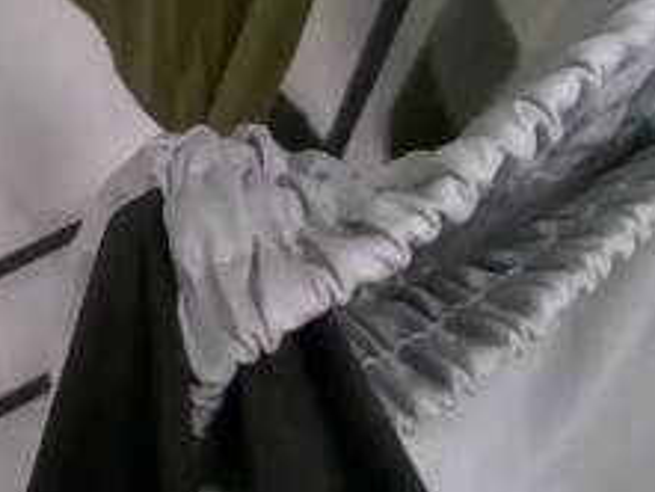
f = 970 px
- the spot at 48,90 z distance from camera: 1.15 meters.
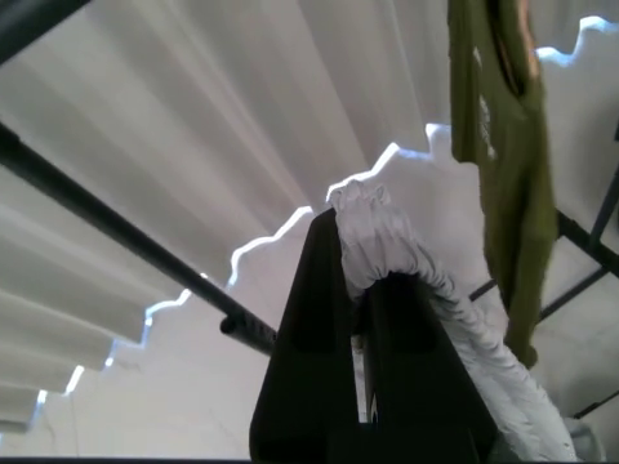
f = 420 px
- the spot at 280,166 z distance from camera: 1.27 meters.
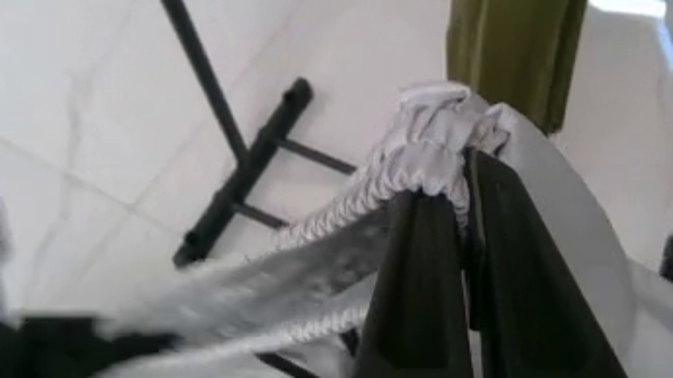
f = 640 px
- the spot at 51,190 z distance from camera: 1.16 meters.
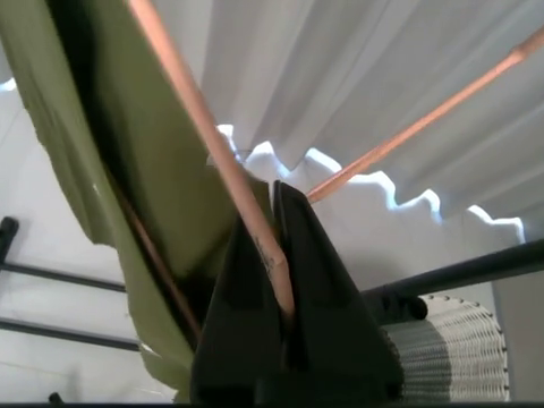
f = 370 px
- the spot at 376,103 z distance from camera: 1.01 meters.
